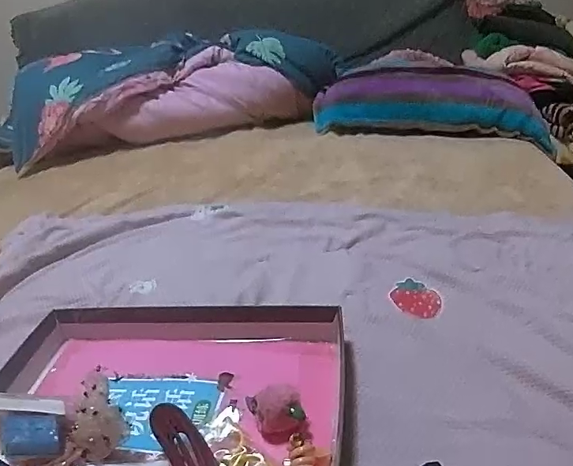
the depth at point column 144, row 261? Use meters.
0.614 meters
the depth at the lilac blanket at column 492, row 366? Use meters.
0.386 meters
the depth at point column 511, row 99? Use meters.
1.135 meters
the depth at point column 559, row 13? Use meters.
1.767 meters
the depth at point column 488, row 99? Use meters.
1.132 meters
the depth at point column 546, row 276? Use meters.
0.517 meters
